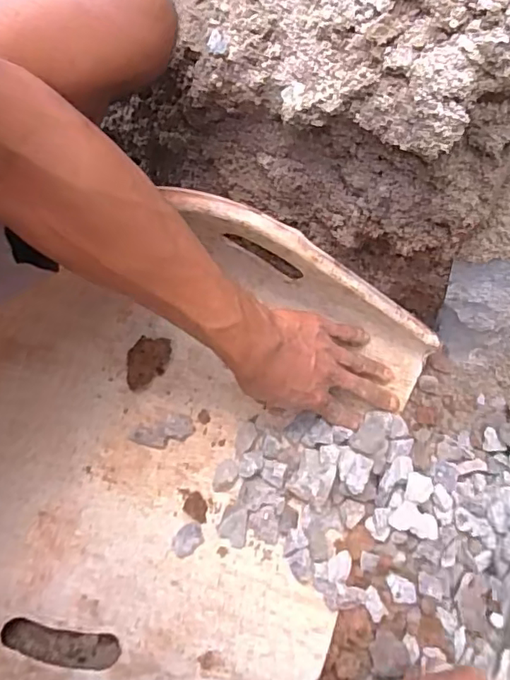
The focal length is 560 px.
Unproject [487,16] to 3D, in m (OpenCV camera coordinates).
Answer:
(0.131, -0.182, 0.267)

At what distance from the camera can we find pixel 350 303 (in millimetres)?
544

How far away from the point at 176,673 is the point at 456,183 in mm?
426

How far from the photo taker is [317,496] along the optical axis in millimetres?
564

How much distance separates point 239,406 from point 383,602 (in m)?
0.210

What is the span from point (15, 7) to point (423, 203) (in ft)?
0.940

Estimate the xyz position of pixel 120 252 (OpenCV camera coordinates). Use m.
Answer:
(-0.080, -0.058, 0.354)

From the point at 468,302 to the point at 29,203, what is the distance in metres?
0.366

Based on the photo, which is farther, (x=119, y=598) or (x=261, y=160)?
(x=119, y=598)

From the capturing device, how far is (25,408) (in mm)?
594

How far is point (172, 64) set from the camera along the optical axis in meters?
0.423

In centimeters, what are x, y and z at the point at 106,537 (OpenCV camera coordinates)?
(-12.2, 15.5, 58.5)

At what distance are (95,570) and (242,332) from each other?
0.842ft

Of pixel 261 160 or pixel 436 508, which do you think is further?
pixel 436 508

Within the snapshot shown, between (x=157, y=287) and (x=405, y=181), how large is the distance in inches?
7.32

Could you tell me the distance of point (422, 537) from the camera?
56.5cm

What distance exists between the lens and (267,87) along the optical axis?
0.380 meters

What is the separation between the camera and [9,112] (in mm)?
273

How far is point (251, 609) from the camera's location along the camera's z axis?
0.566 metres

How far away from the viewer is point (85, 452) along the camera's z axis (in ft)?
1.976
